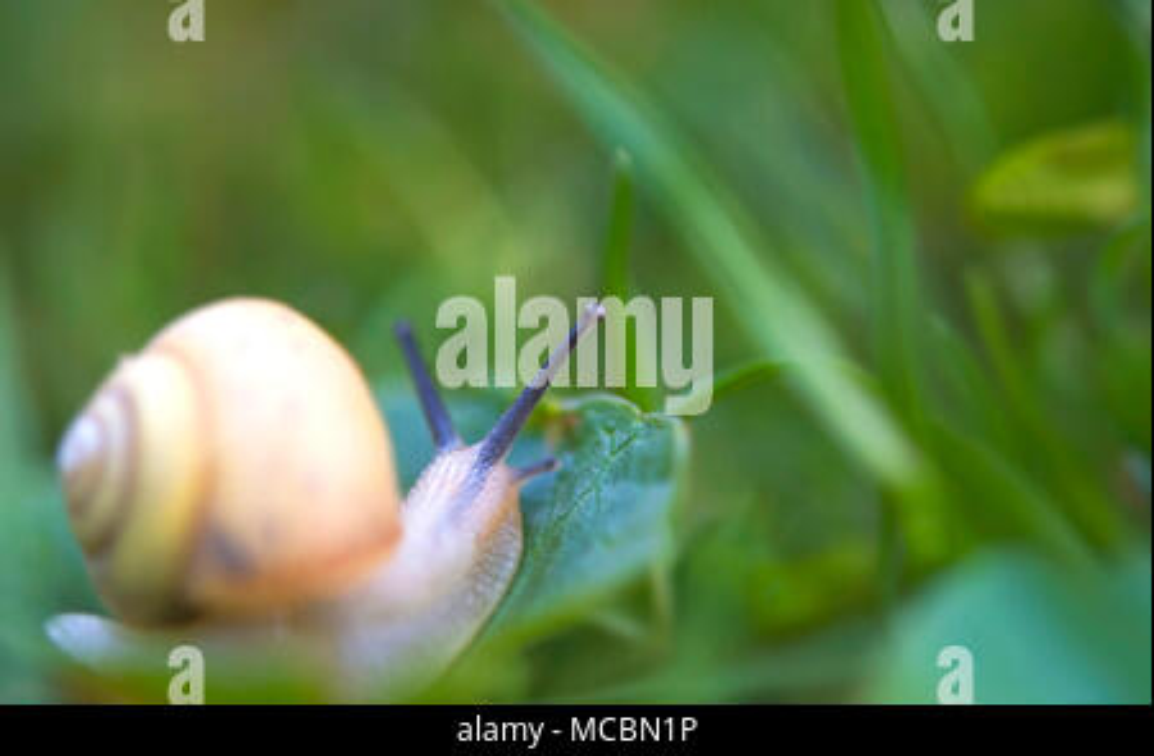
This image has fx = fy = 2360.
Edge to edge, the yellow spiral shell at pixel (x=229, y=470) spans 1.7 cm.
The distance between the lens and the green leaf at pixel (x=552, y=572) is 12.4 cm.
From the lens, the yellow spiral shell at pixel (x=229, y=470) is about 12.5 cm away.
